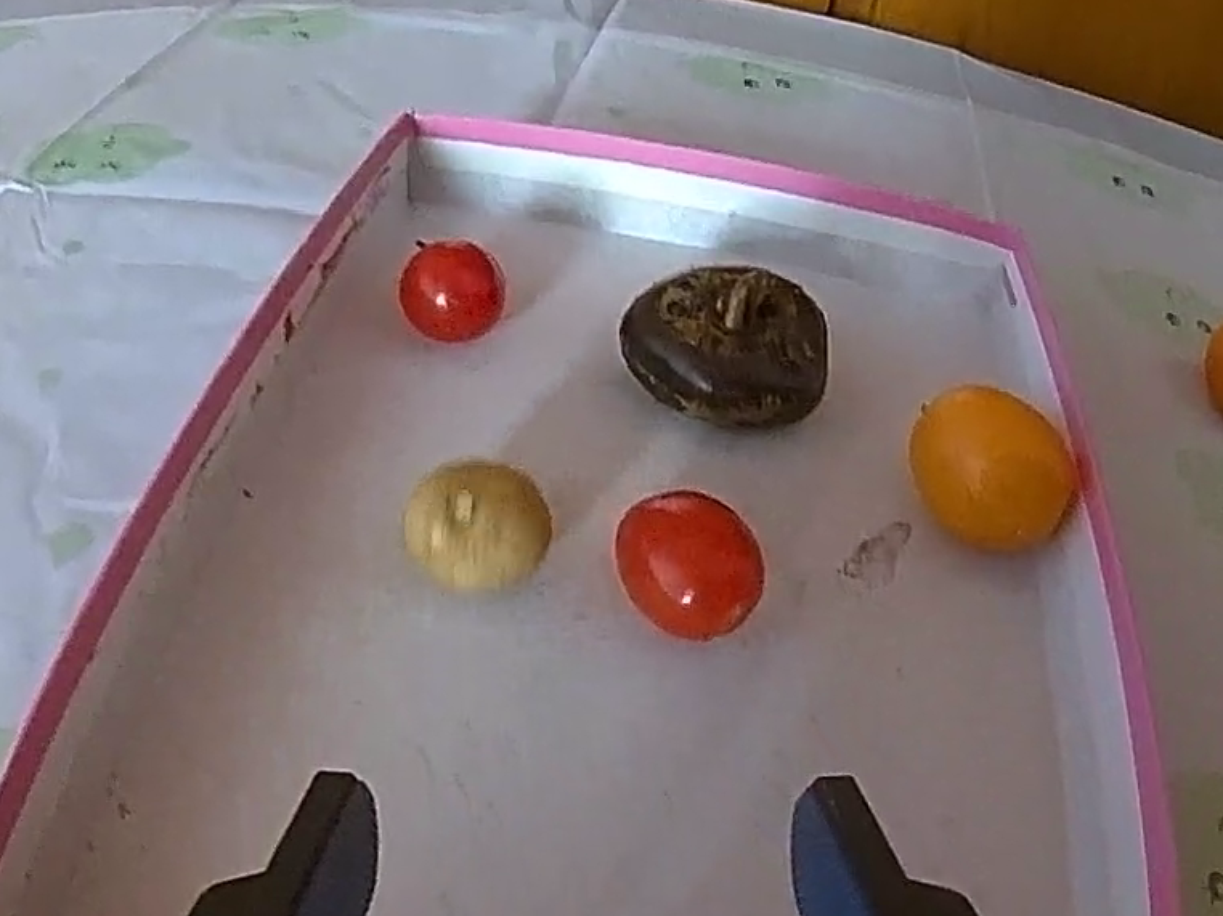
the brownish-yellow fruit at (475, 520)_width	2.8cm
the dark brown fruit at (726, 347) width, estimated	4.9cm
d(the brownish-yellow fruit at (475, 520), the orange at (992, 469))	10.9cm
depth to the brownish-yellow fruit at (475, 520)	18.2cm
